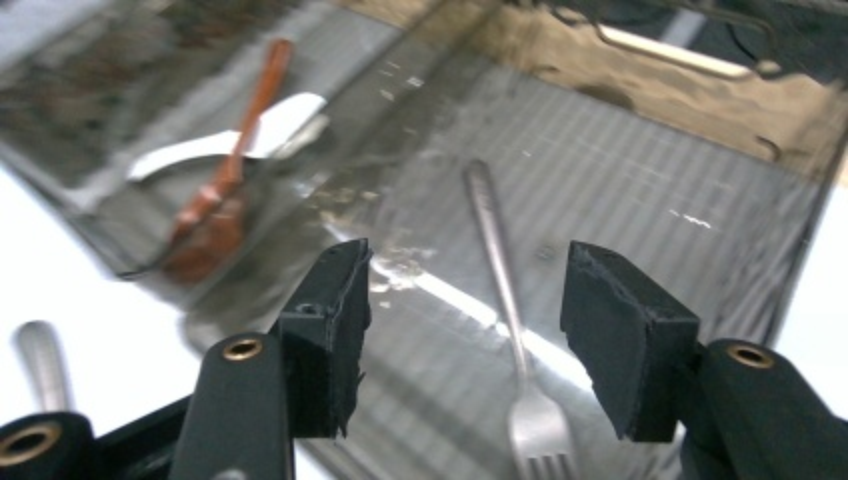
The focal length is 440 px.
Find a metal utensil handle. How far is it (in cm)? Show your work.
Pixel: (37, 341)
Opposite edges: (29, 372), (63, 361)
Apparent span = √((63 - 29)² + (372 - 361)²) = 36 px
Real span ≈ 1.9 cm
Distance = focal length × real span / apparent span = 440 × 1.9 / 36 = 23.2 cm
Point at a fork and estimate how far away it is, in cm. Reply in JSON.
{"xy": [541, 431], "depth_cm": 18.3}
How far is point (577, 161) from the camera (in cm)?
25.0
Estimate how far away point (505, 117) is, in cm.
27.2
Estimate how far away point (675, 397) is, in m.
0.07
